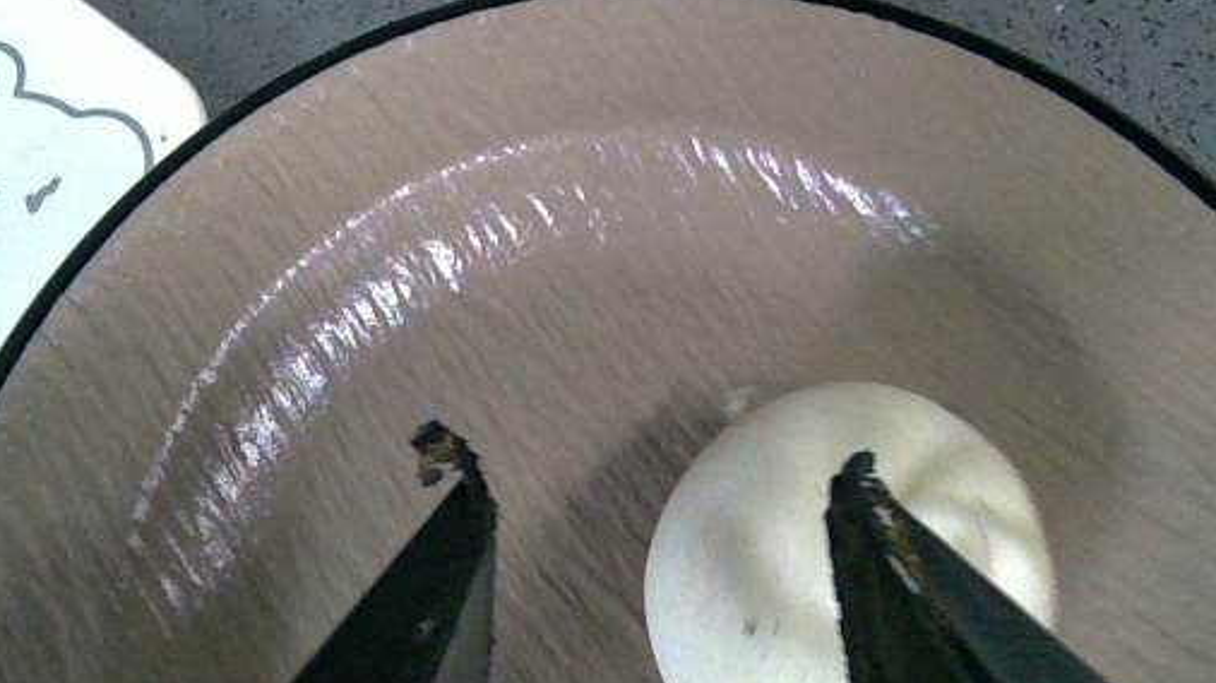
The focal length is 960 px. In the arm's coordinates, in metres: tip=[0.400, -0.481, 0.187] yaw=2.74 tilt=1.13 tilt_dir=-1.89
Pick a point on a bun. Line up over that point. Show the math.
Bun: pixel (760, 636)
Going straight down, the gripper lands at: (669, 620)
Error right in the image ≈ 0.012 m
Error up in the image ≈ -0.005 m
Image right, in the arm's axes = (cos(yaw), sin(yaw)) = (cos(2.74), sin(2.74)) = (-0.920, 0.391)
Image up, in the arm's axes = (-sin(yaw), cos(yaw)) = (-0.391, -0.920)
Move = error right × image right + error up × image up = 0.012 × (-0.920, 0.391) + (-0.005) × (-0.391, -0.920) = (-0.009, 0.009) m
New position = tip + move = (0.400, -0.481) + (-0.009, 0.009) = (0.391, -0.472) m
Distance to move = √((-0.009)² + 0.009²) = 0.013 m
Already lined up (within 0.02 m)? 0.013 < 0.02, so yes
